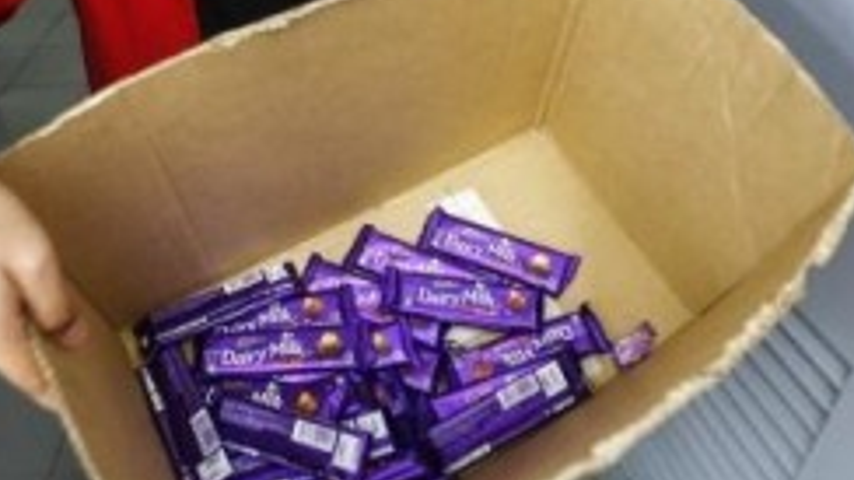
Looking at this photo, what's the depth of pixel 519,310? (in centimetres)
68.4 cm
how far is it pixel 169,387 to the pile of chocolate bars located at 365,376
(in centimetres)
13.7 cm
Please compute the straight-line distance between pixel 152,299 and pixel 519,310. (in centimetres)
27.5 cm
What's the distance to the pile of chocolate bars from the camera position? (in centimetres)
65.2 cm
Can you tell if pixel 152,299 is more than 100 cm away from the camera?
nope
